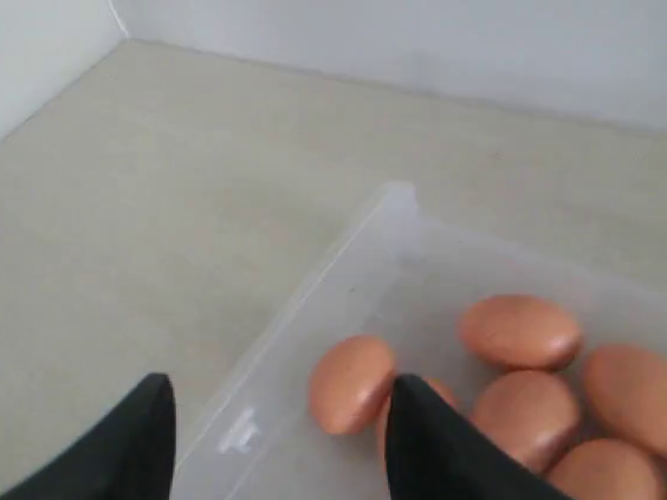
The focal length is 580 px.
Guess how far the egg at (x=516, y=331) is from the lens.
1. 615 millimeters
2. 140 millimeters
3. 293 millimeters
3. 293 millimeters
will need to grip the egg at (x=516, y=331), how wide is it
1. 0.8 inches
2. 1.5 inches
2. 1.5 inches
